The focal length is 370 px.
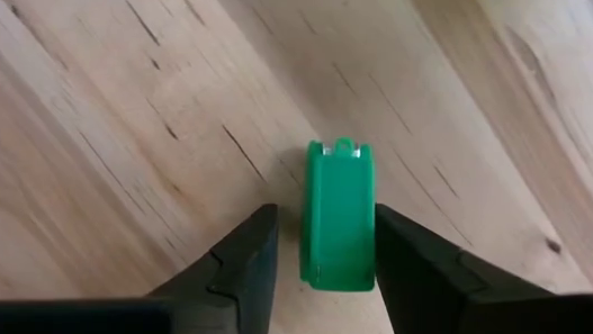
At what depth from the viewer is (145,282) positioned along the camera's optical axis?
110 millimetres

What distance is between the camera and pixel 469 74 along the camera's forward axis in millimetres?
106

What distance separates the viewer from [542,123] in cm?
11.0

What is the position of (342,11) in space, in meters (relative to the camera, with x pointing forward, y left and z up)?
(0.101, -0.013, 0.044)

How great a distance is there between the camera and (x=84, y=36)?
96 mm

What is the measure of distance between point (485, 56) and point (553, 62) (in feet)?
0.07

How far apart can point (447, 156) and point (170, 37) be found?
0.09 m

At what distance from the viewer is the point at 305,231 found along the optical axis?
94 millimetres

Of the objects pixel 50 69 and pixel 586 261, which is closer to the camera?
pixel 50 69

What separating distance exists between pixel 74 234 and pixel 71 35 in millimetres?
57

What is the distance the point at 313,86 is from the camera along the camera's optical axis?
10.4 centimetres

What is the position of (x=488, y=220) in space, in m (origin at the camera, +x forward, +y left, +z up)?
(0.114, -0.060, -0.017)

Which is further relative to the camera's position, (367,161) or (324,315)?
(324,315)

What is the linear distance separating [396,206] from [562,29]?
71mm

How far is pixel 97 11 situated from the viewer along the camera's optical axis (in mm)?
96

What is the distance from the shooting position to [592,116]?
0.363ft

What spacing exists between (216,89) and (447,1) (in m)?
0.07

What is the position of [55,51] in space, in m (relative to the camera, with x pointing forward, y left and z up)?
(0.096, 0.066, 0.032)

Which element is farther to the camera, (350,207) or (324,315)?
(324,315)

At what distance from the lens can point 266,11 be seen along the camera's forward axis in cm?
9.9

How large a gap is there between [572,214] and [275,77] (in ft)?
0.34
